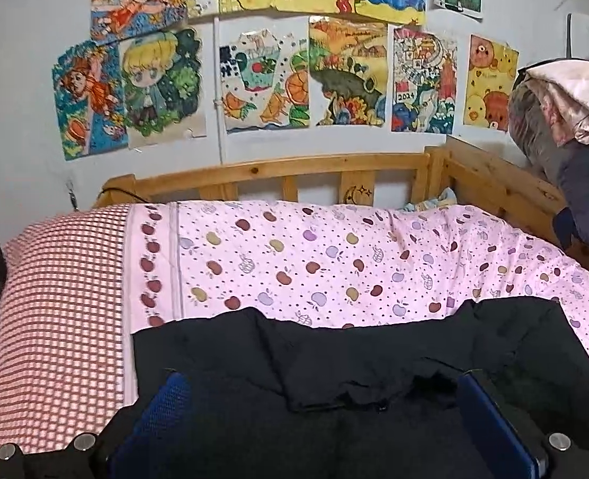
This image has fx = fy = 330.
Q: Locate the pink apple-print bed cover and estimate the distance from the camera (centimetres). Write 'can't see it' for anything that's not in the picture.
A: (328,255), 46 centimetres
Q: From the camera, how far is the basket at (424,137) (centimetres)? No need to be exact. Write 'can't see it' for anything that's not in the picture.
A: can't see it
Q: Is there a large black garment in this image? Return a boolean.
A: True
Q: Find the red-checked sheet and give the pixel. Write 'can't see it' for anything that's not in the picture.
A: (57,308)
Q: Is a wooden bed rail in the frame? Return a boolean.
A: True
